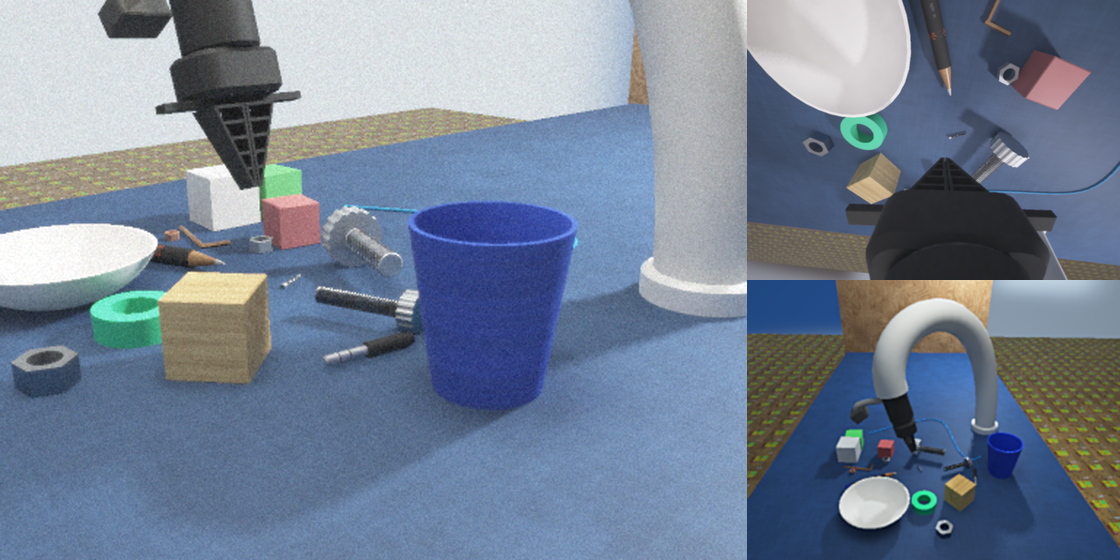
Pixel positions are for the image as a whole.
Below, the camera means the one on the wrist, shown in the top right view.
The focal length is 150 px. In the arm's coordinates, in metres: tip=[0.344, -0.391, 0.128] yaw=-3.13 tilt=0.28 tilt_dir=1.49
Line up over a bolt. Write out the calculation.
Bolt: at (958, 135)
Where the gripper would land: (944, 124)
Error right in the image ≈ 0.021 m
Error up in the image ≈ -0.015 m
Image right, in the arm's axes = (cos(yaw), sin(yaw)) = (cos(-3.13), sin(-3.13)) = (-1.000, -0.012)
Image up, in the arm's axes = (-sin(yaw), cos(yaw)) = (0.012, -1.000)
Move = error right * image right + error up * image up = 0.021 * (-1.000, -0.012) + (-0.015) * (0.012, -1.000) = (-0.021, 0.015) m
New position = tip + move = (0.344, -0.391) + (-0.021, 0.015) = (0.323, -0.376) m
Distance to move = sqrt((-0.021)^2 + 0.015^2) = 0.026 m
Lined up before the move (within 0.02 m)? 0.026 >= 0.02, so no
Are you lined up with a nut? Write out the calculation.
Nut: at (1011, 76)
Where the gripper would land: (944, 124)
Error right in the image ≈ 0.070 m
Error up in the image ≈ 0.068 m
Image right, in the arm's axes = (cos(yaw), sin(yaw)) = (cos(-3.13), sin(-3.13)) = (-1.000, -0.012)
Image up, in the arm's axes = (-sin(yaw), cos(yaw)) = (0.012, -1.000)
Move = error right * image right + error up * image up = 0.070 * (-1.000, -0.012) + 0.068 * (0.012, -1.000) = (-0.069, -0.069) m
New position = tip + move = (0.344, -0.391) + (-0.069, -0.069) = (0.275, -0.460) m
Distance to move = sqrt((-0.069)^2 + (-0.069)^2) = 0.098 m
Lined up (within 0.02 m)? 0.098 >= 0.02, so no
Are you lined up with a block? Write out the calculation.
Block: at (875, 179)
Where the gripper would land: (944, 124)
Error right in the image ≈ -0.096 m
Error up in the image ≈ -0.067 m
Image right, in the arm's axes = (cos(yaw), sin(yaw)) = (cos(-3.13), sin(-3.13)) = (-1.000, -0.012)
Image up, in the arm's axes = (-sin(yaw), cos(yaw)) = (0.012, -1.000)
Move = error right * image right + error up * image up = -0.096 * (-1.000, -0.012) + (-0.067) * (0.012, -1.000) = (0.095, 0.068) m
New position = tip + move = (0.344, -0.391) + (0.095, 0.068) = (0.439, -0.323) m
Distance to move = sqrt(0.095^2 + 0.068^2) = 0.117 m
Lined up (within 0.02 m)? 0.117 >= 0.02, so no
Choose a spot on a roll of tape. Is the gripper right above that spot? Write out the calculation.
Roll of tape: at (860, 137)
Where the gripper would land: (944, 124)
Error right in the image ≈ -0.121 m
Error up in the image ≈ -0.022 m
Image right, in the arm's axes = (cos(yaw), sin(yaw)) = (cos(-3.13), sin(-3.13)) = (-1.000, -0.012)
Image up, in the arm's axes = (-sin(yaw), cos(yaw)) = (0.012, -1.000)
Move = error right * image right + error up * image up = -0.121 * (-1.000, -0.012) + (-0.022) * (0.012, -1.000) = (0.121, 0.023) m
New position = tip + move = (0.344, -0.391) + (0.121, 0.023) = (0.465, -0.368) m
Distance to move = sqrt(0.121^2 + 0.023^2) = 0.123 m
Lined up (within 0.02 m)? 0.123 >= 0.02, so no
